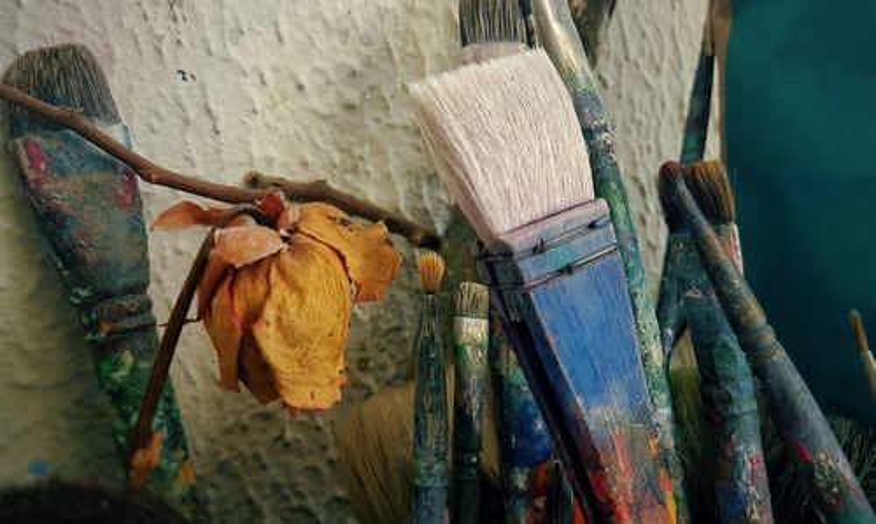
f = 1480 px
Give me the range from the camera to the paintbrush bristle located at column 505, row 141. 48.6 centimetres.
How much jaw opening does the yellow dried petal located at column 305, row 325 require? Around 3.1 centimetres, I'd say.
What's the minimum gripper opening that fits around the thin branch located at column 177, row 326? 0.5 centimetres, roughly.
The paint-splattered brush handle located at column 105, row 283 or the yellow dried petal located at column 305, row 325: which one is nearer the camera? The yellow dried petal, by the look of it.
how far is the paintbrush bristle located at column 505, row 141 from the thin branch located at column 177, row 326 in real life Estimated: 13.7 centimetres.
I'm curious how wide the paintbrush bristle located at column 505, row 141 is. 4.9 centimetres wide.
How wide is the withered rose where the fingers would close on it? My estimate is 6.0 centimetres.
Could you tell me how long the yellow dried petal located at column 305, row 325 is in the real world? My estimate is 5.7 centimetres.
